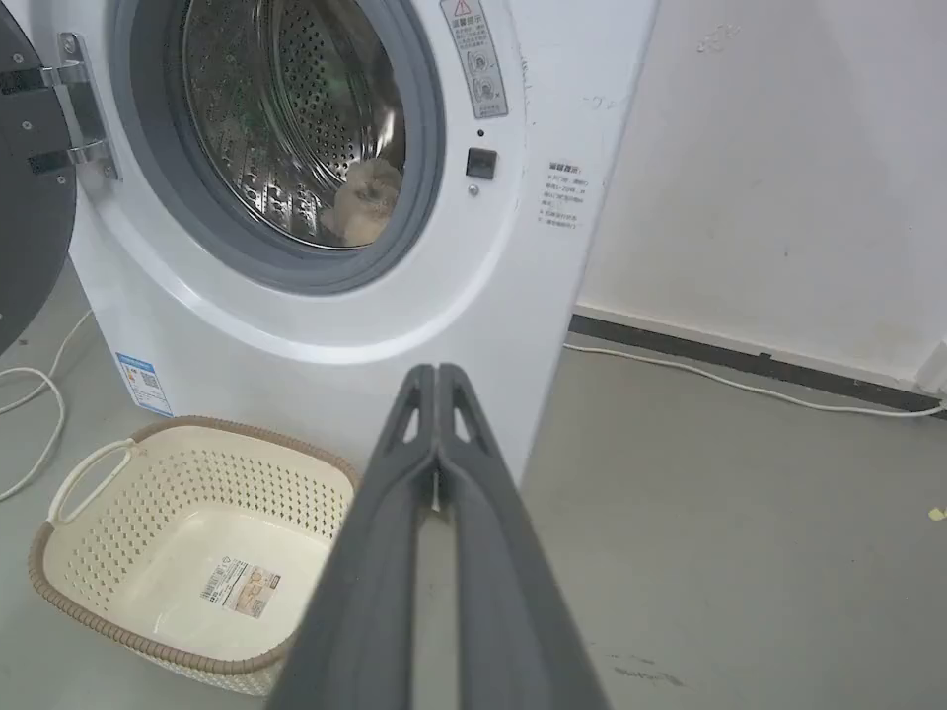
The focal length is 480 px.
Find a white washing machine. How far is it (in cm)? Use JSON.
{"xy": [315, 166], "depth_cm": 84.6}
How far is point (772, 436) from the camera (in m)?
0.828
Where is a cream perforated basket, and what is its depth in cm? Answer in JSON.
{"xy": [179, 560], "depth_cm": 60.2}
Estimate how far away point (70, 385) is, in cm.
85.3
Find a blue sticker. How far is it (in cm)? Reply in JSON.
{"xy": [139, 371], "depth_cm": 70.4}
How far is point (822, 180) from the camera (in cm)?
73.3
